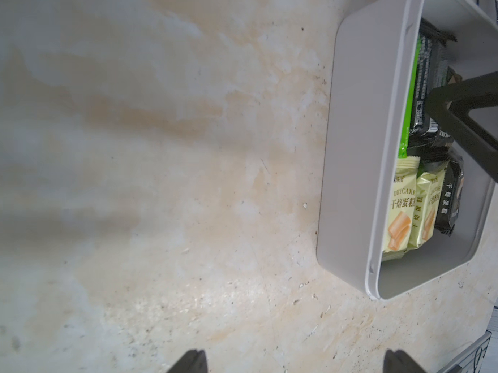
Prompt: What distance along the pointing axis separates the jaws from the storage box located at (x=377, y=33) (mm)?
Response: About 105mm along the axis.

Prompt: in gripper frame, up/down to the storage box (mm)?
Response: Nudge it 113mm up.

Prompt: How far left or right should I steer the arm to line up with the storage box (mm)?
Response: That's 53mm right.

